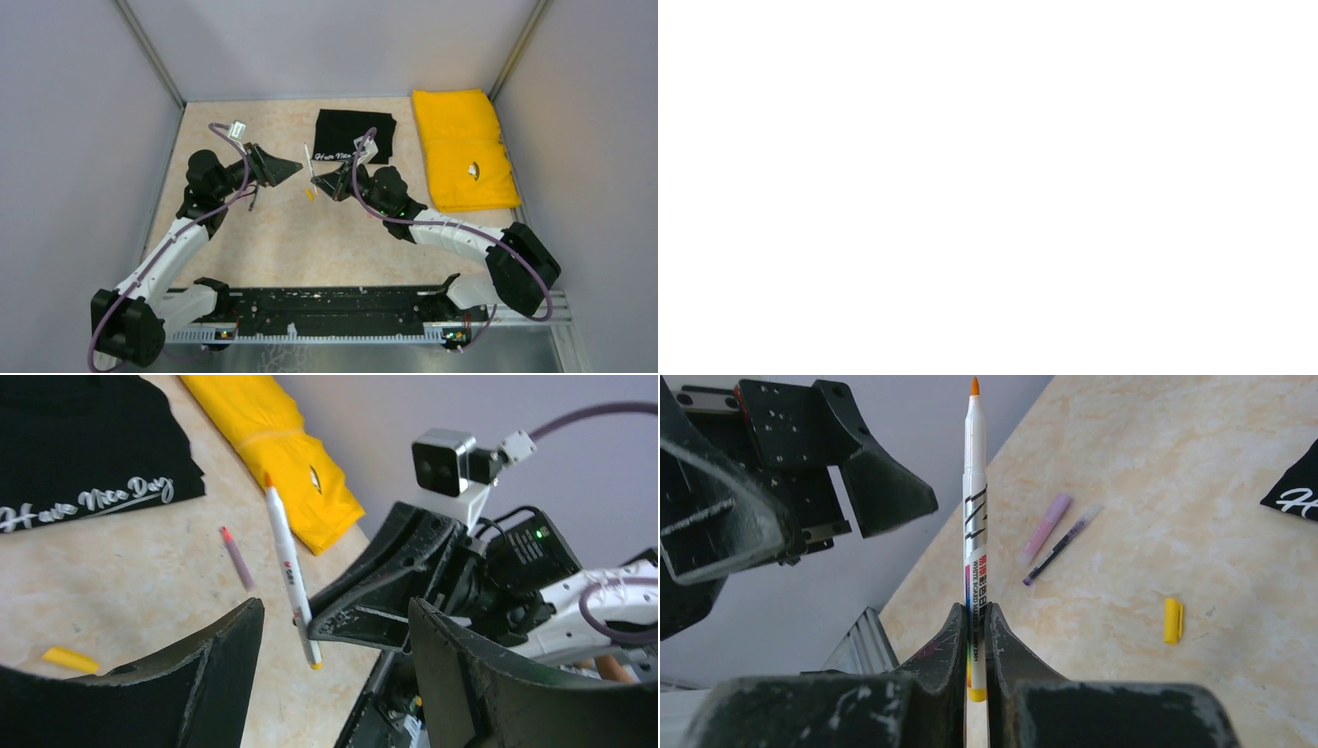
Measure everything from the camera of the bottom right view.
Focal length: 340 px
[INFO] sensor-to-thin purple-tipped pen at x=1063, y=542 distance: 0.440m
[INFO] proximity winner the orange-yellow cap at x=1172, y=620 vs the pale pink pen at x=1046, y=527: The orange-yellow cap
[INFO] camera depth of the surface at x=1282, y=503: 0.282m
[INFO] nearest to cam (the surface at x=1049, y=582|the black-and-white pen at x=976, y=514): The black-and-white pen at x=976, y=514
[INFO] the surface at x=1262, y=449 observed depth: 0.332m
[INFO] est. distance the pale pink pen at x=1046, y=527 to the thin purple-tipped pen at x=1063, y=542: 0.039m
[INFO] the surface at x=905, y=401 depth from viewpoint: 0.618m
